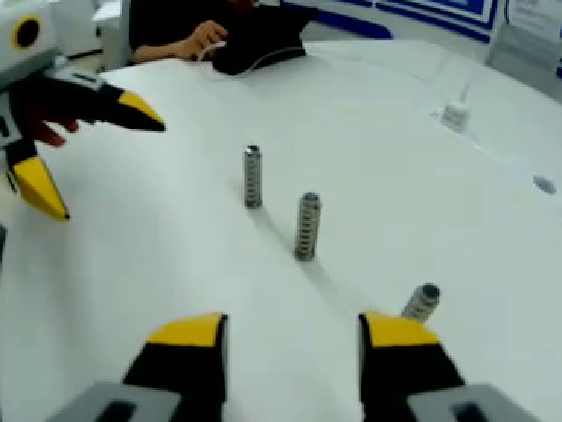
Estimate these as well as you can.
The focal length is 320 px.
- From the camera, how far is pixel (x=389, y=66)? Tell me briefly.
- The z-distance from the camera to pixel (x=389, y=66) is 65.1cm.
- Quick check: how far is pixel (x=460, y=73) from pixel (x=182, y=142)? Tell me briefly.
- Pixel (x=460, y=73) and pixel (x=182, y=142) sit about 71.0cm from each other.
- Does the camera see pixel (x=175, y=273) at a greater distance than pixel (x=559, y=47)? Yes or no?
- no
